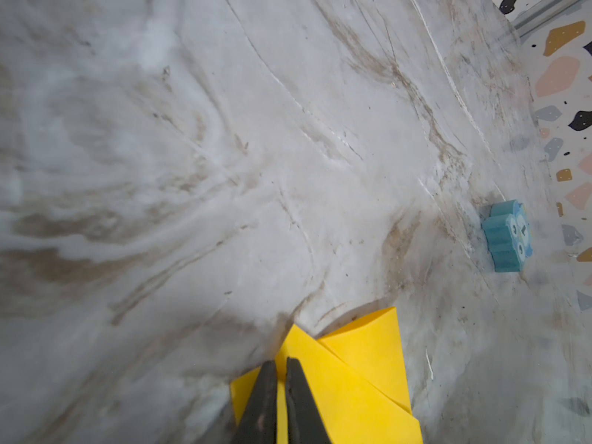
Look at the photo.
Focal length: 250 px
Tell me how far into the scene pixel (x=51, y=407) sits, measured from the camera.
0.058 metres.
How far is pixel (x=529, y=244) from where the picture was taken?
0.266 metres.
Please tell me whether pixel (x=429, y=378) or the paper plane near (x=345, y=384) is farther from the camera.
Pixel (x=429, y=378).
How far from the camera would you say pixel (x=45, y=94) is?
0.069 metres.
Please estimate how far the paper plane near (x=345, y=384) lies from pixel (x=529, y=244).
0.266 metres.
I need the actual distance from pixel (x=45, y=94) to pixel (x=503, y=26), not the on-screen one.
0.600 metres.
